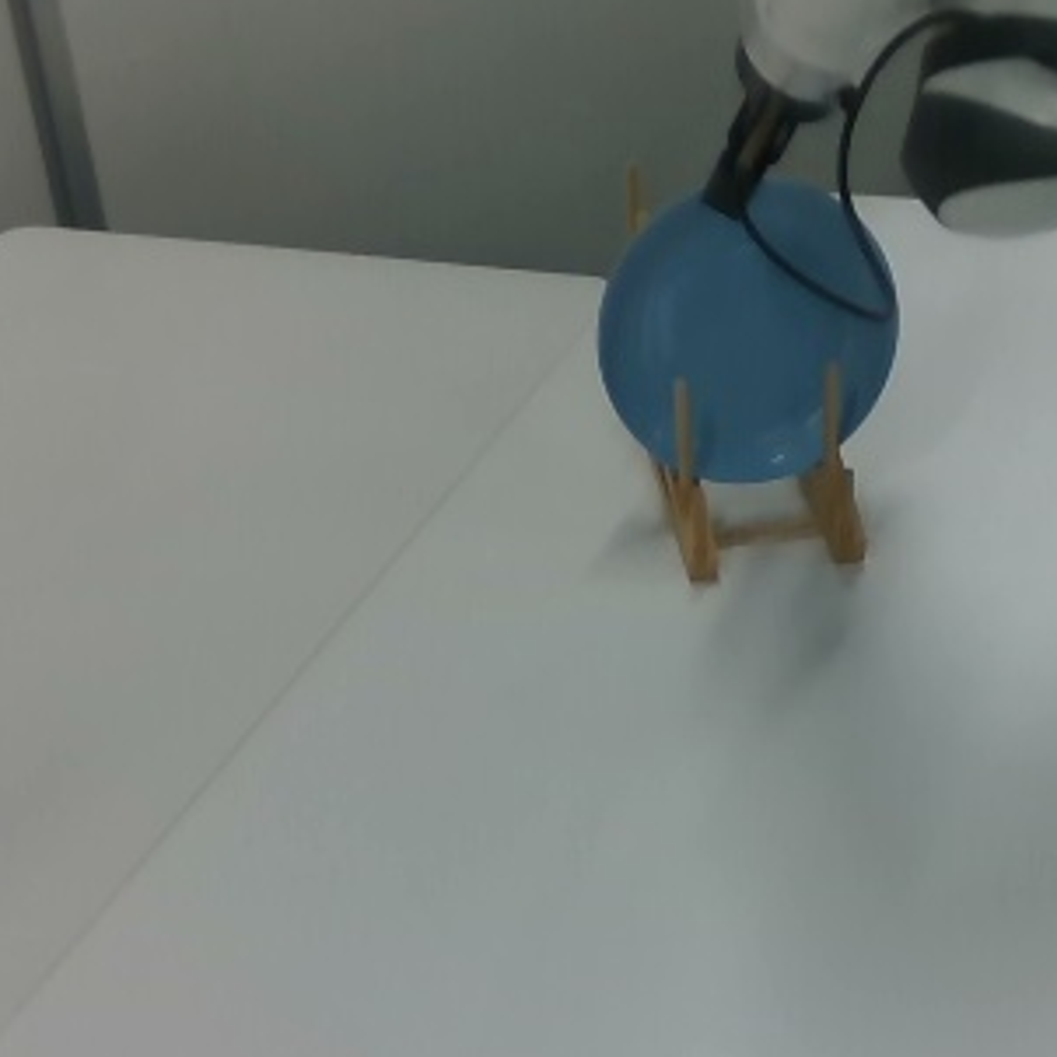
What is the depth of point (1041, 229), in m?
1.056
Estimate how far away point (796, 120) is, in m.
1.202
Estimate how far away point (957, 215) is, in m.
1.054
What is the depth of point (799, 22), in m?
1.062
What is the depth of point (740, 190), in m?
1.242
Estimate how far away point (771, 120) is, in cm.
121.0
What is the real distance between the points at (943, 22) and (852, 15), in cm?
4.9
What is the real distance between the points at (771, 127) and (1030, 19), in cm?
22.7
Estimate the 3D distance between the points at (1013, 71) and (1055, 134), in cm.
3.8
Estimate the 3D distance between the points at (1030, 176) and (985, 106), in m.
0.040
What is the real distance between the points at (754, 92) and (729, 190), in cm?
6.8
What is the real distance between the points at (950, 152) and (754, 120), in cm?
21.9
